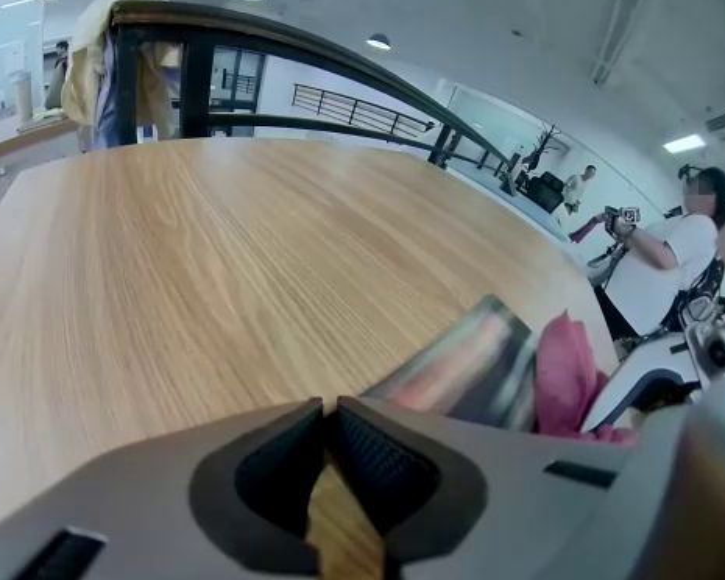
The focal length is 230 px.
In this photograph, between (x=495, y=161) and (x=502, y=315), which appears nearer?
(x=502, y=315)

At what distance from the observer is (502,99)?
155.39 inches

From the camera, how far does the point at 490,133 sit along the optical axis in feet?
15.184

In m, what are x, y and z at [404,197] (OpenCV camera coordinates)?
(0.078, -0.164, 0.403)

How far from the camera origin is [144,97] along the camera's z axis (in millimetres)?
300

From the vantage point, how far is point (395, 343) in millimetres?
157

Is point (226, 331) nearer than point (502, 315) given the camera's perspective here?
Yes

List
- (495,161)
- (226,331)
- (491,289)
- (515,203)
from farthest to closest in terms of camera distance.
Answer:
(495,161), (515,203), (491,289), (226,331)

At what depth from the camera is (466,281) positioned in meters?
0.258

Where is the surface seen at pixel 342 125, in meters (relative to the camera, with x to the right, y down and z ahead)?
(-0.056, -0.584, 0.727)

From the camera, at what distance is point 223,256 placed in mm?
154

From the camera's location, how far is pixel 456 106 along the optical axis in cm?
472.6

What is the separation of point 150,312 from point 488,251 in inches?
16.47

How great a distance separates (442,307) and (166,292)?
211mm

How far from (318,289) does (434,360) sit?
9.5cm

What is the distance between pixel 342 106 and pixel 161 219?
22.385 ft

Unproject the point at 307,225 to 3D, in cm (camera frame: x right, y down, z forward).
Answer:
(-5.3, -6.5, 22.4)

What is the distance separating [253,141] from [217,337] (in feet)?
1.472

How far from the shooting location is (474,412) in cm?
13.9

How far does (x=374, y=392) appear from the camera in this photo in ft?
0.413

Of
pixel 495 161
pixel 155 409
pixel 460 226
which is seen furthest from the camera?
pixel 495 161

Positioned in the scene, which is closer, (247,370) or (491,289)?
(247,370)

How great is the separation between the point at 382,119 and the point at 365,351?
6.764 metres
